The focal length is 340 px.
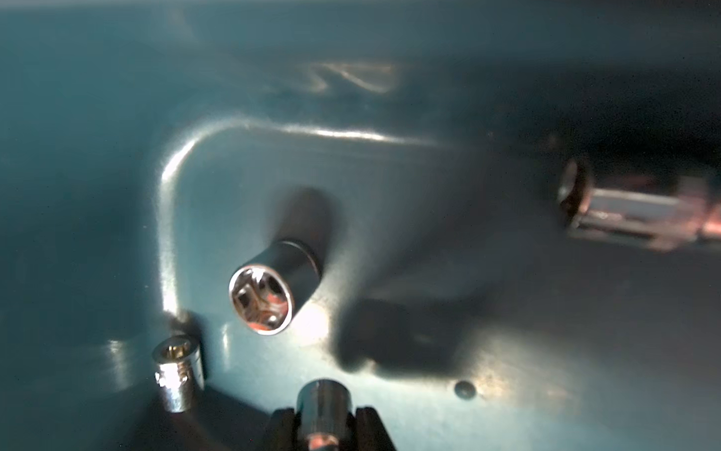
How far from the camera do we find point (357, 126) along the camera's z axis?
0.287 feet

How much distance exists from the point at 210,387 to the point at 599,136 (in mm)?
144

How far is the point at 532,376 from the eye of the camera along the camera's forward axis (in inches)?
3.80

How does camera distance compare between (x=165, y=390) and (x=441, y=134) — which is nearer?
(x=441, y=134)

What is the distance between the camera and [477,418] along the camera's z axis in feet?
0.341

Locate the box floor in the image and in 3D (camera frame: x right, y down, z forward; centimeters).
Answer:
(521, 411), at (4.5, 4.9, 10.0)

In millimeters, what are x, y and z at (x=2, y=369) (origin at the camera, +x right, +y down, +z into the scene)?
(-94, 35, 76)

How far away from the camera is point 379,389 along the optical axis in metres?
0.109

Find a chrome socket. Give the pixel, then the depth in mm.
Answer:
(322, 442), 80 mm

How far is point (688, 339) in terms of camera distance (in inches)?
3.37

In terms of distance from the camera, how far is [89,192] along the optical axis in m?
0.088

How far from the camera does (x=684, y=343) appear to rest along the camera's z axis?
0.282 ft

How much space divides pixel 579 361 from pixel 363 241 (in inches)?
2.44

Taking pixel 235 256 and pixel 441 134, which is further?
pixel 235 256

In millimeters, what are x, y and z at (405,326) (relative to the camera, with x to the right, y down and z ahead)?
(13, 28, 101)

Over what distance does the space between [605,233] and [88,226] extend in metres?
0.131

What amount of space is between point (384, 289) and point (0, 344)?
10.3 cm

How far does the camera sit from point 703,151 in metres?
0.073

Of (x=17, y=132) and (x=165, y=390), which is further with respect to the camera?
(x=165, y=390)
